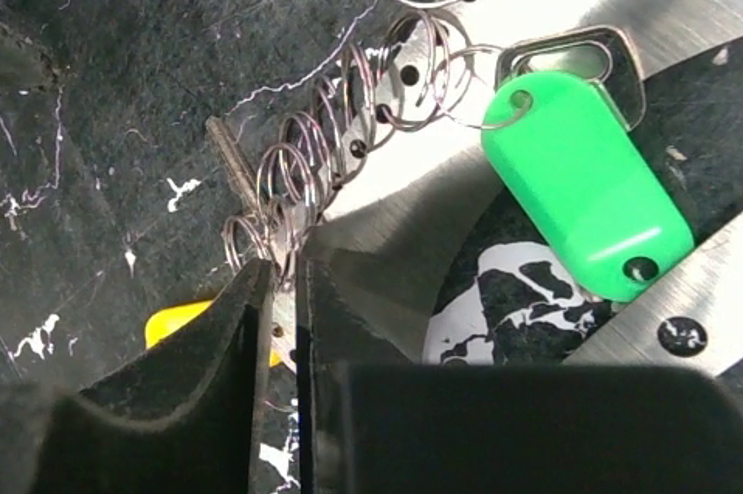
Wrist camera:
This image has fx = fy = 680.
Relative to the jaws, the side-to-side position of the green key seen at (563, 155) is 5 centimetres right.
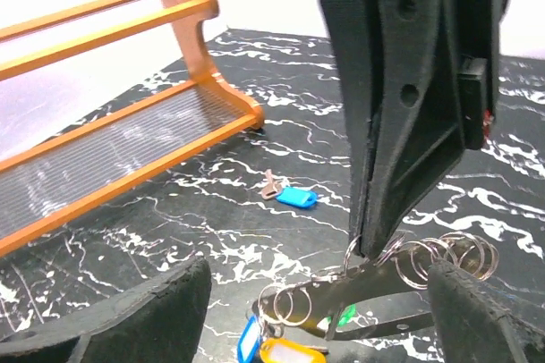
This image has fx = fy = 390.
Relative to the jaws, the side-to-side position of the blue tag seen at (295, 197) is 3 centimetres left.
